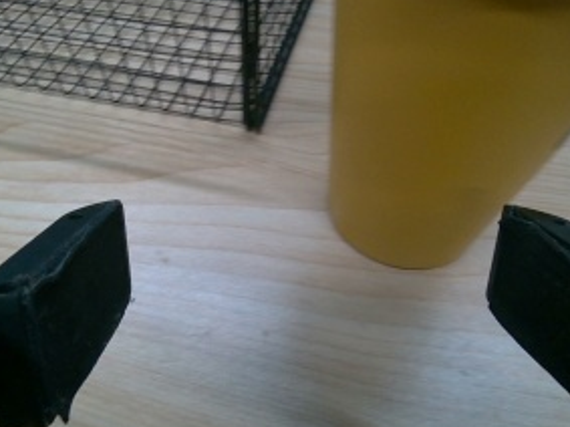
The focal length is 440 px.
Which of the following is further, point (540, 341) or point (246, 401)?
point (246, 401)

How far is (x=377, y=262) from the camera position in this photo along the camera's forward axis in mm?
166

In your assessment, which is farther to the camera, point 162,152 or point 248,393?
point 162,152

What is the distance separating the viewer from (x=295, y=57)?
245 mm

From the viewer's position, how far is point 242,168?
192 millimetres

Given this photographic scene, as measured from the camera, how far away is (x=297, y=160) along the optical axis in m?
0.196

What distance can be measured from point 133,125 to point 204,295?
0.320 feet

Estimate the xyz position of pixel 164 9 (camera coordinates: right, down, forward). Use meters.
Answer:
(-0.076, -0.128, 0.269)

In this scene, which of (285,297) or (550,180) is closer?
(285,297)

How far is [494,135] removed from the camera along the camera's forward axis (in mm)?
104

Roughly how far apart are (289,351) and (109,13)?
9.19 inches

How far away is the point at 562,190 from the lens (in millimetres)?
192

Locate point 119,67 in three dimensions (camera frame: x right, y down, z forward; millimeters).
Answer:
(-89, -79, 232)

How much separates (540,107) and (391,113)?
0.106 ft

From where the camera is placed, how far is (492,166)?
0.113 meters

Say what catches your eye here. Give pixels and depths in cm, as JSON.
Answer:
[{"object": "yellow cup", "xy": [492, 119], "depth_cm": 10.0}]

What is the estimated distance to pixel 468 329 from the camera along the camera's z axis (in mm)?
152

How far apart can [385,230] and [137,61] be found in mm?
169
